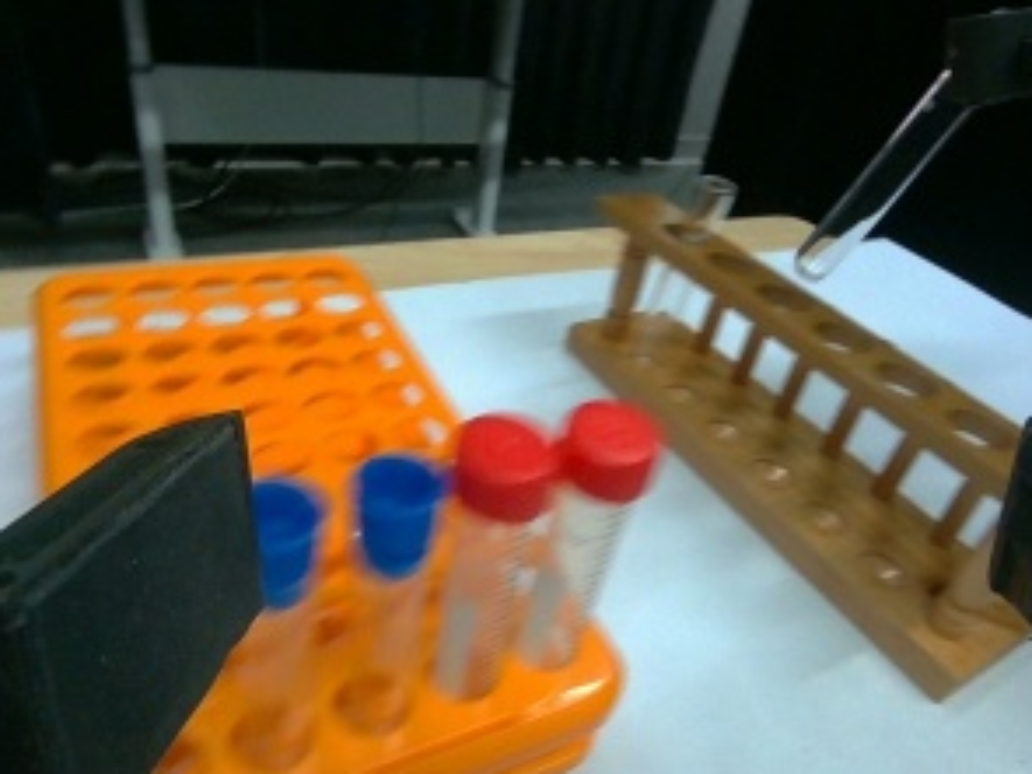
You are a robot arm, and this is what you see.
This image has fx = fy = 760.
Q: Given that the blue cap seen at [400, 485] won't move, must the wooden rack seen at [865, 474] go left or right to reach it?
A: Left
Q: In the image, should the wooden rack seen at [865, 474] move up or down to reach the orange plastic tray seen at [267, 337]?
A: Up
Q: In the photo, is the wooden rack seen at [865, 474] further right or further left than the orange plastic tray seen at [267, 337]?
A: Right
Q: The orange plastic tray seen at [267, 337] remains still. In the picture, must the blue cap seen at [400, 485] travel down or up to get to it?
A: Up
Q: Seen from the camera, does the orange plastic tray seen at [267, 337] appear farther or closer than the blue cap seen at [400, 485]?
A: Farther
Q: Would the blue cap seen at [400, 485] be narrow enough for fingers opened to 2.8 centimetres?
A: Yes
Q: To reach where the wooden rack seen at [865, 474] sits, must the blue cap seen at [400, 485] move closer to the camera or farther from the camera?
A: Farther
